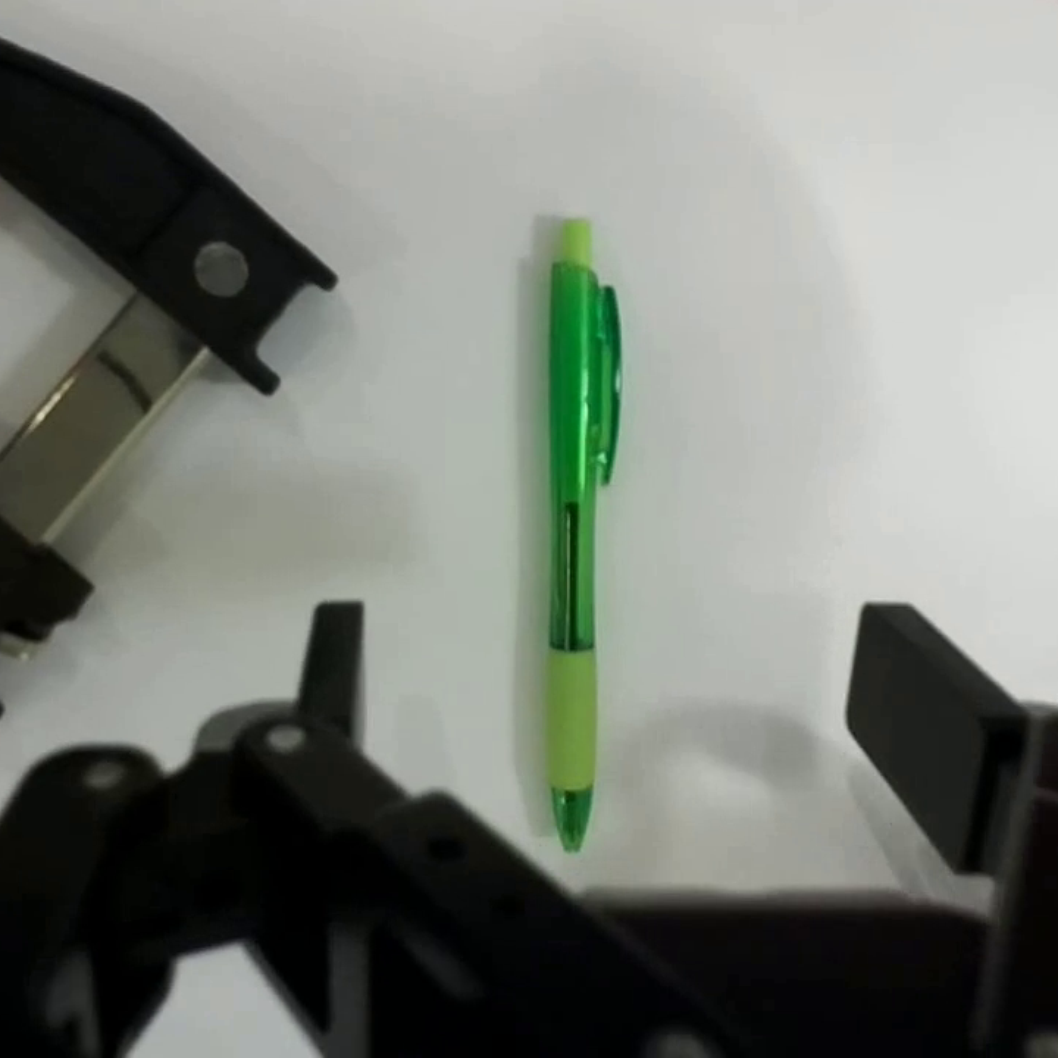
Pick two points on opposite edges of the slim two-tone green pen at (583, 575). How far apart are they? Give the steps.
Actual size: about 13.4 cm
Endpoints: (580, 847), (587, 222)
Size in pixels = sqrt((587 - 580)^2 + (847 - 222)^2) = 625 px
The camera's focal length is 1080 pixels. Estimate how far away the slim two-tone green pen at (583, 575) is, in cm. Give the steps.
Distance from the camera = focal length * actual size / size in pixels = 1080 * 13.4 / 625 = 23.2 cm
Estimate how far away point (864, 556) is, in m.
0.239
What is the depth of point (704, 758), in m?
0.244
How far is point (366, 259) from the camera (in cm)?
21.3
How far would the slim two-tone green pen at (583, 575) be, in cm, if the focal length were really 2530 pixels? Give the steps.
Distance from the camera = focal length * actual size / size in pixels = 2530 * 13.4 / 625 = 54.2 cm
